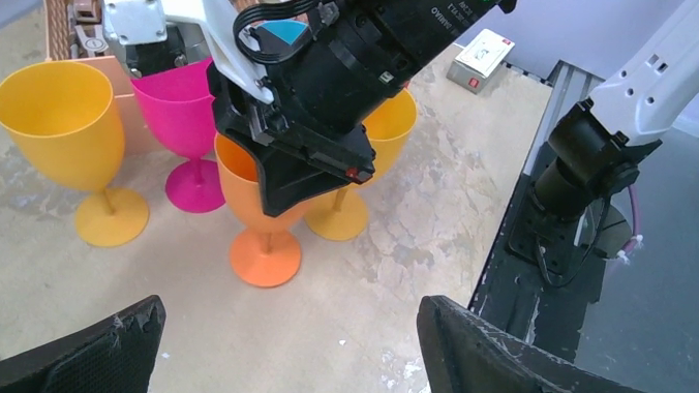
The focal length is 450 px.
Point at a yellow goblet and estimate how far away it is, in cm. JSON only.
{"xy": [56, 112], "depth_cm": 37.0}
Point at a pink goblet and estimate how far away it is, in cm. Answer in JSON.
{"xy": [189, 183], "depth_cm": 49.9}
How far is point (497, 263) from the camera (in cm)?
49.9
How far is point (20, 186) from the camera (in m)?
0.475
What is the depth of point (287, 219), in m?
0.363
